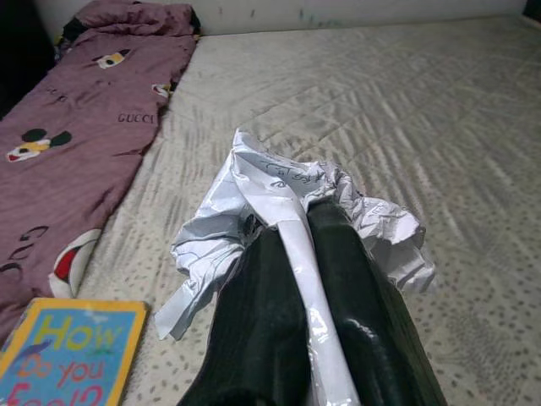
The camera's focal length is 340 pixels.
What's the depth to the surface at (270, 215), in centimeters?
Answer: 7.9
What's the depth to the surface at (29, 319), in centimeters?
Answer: 45.8
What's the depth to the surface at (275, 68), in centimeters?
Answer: 103.8
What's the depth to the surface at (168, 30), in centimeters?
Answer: 119.0
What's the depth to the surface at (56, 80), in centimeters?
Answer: 99.3
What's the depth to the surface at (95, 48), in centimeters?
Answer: 114.2
